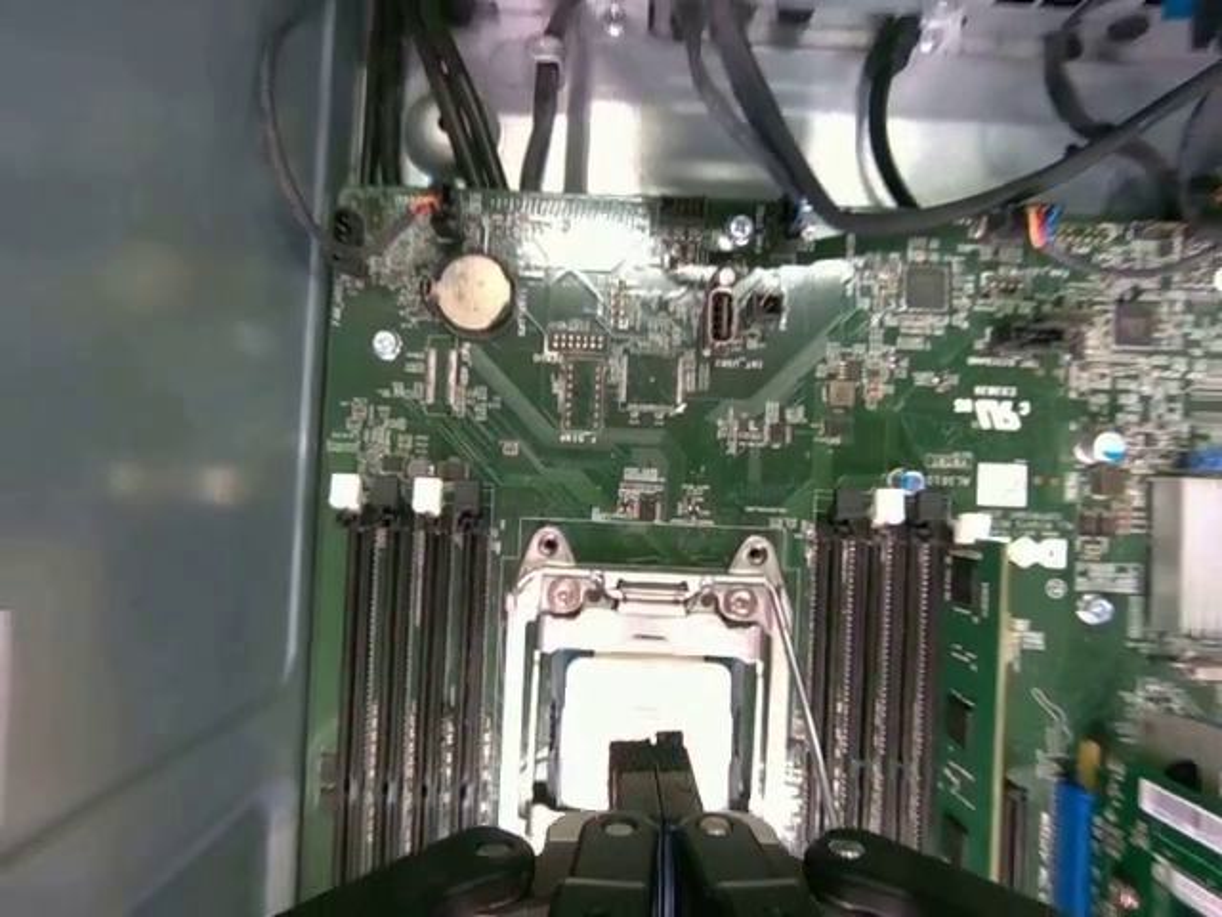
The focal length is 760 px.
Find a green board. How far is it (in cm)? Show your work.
Position in the image: (951, 358)
Edges: (318, 542), (1145, 559)
Span in pixels = √((1145 − 318)² + (559 − 542)²) = 827 px
Actual span ≈ 22.3 cm
Depth = focal length × actual span ÷ span in pixels = 760 × 22.3 ÷ 827 = 20.5 cm
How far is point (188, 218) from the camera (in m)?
0.140
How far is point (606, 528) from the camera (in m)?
0.204
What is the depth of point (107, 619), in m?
0.122
